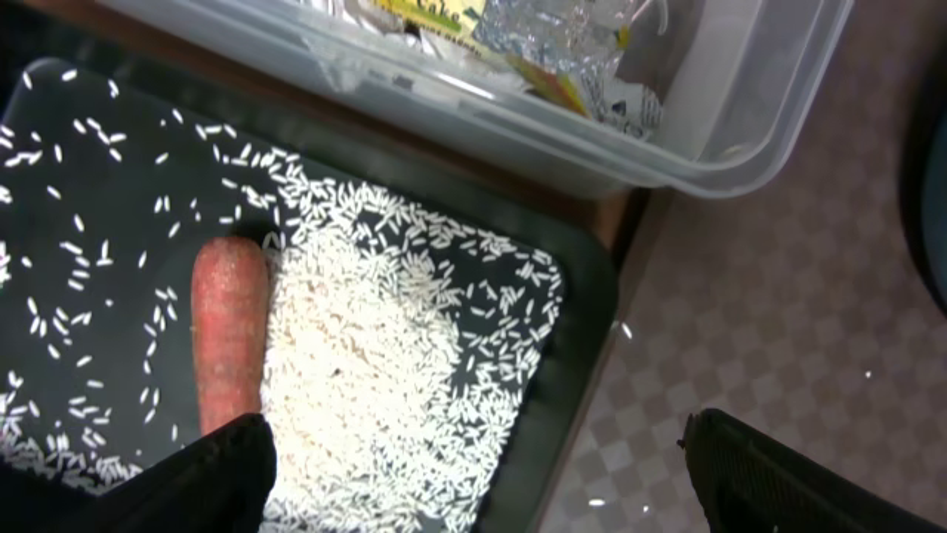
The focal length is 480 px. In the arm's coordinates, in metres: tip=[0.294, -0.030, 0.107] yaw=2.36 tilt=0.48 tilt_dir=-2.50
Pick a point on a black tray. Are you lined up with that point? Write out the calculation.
Black tray: at (37, 37)
Where the gripper would land: (454, 350)
Error right in the picture: about -0.173 m
Error up in the picture: about 0.128 m
Picture right, in the arm's axes = (cos(yaw), sin(yaw)) = (cos(2.36), sin(2.36)) = (-0.710, 0.704)
Picture up, in the arm's axes = (-sin(yaw), cos(yaw)) = (-0.704, -0.710)
Move = error right * picture right + error up * picture up = -0.173 * (-0.710, 0.704) + 0.128 * (-0.704, -0.710) = (0.033, -0.213) m
Goal = tip + move = (0.294, -0.030) + (0.033, -0.213) = (0.327, -0.243) m
Length of the move = sqrt(0.033^2 + (-0.213)^2) = 0.216 m
Lined up (within 0.02 m)? 0.216 >= 0.02, so no
